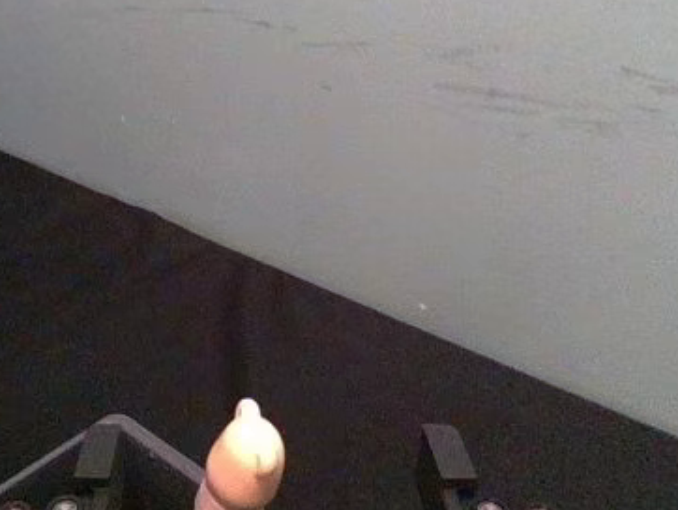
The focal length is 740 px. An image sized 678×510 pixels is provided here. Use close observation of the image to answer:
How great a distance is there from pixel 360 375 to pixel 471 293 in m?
0.087

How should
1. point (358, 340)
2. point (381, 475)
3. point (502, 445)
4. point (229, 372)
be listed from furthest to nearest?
1. point (358, 340)
2. point (229, 372)
3. point (502, 445)
4. point (381, 475)

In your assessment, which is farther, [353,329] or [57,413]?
[353,329]

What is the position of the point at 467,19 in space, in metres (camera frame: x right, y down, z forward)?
(0.068, -0.127, 0.403)

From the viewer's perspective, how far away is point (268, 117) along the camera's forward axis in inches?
19.95

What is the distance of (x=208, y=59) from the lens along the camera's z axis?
0.518m

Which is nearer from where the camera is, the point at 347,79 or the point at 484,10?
the point at 484,10

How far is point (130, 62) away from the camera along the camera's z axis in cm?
56.7

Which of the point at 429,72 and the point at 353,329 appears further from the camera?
the point at 353,329

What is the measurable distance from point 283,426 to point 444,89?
208mm

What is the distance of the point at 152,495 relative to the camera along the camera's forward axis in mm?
214

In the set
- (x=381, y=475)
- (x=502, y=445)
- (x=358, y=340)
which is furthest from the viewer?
(x=358, y=340)

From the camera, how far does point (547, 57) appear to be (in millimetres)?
387

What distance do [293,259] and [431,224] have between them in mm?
122

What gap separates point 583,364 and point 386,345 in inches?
4.40

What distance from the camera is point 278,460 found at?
0.166 metres

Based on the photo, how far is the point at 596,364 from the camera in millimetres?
439

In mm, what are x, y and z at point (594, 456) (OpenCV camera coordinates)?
(128, 102, 401)

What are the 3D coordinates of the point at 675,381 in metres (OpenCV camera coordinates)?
(0.175, 0.066, 0.418)

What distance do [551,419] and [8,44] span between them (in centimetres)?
56.2

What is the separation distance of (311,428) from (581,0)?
25.5 centimetres

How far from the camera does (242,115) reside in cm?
52.0

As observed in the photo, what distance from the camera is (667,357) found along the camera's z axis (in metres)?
0.415
